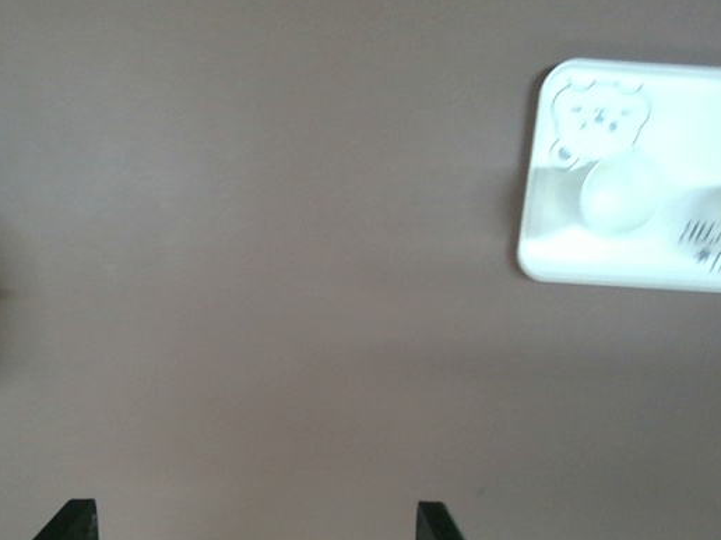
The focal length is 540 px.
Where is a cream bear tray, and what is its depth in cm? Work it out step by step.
Position in the image: (629, 187)
Endpoints: (624, 285), (637, 64)
Size in pixels = √((637 − 624)² + (285 − 64)²) = 221 px
Real size ≈ 22.6 cm
Depth = focal length × real size ÷ size in pixels = 540 × 22.6 ÷ 221 = 55.2 cm
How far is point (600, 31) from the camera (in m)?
0.540
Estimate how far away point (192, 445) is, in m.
0.624
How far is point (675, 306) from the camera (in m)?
0.597
